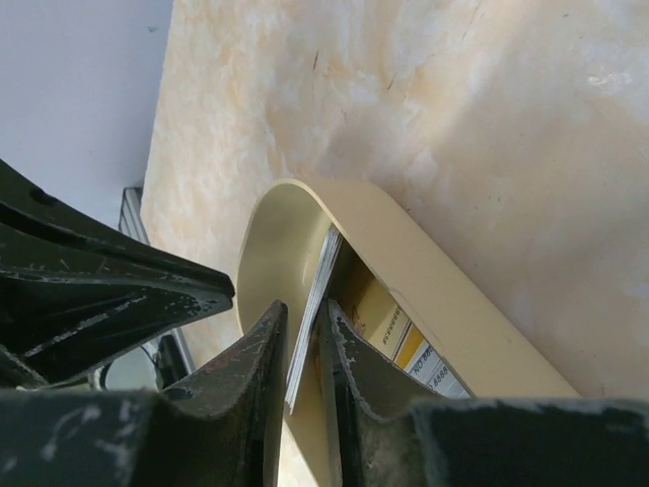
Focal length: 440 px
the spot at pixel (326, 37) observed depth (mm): 212
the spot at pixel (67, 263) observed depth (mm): 146
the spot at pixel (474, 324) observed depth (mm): 133
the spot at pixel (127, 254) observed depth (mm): 164
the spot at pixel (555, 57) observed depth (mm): 130
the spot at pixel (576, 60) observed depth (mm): 125
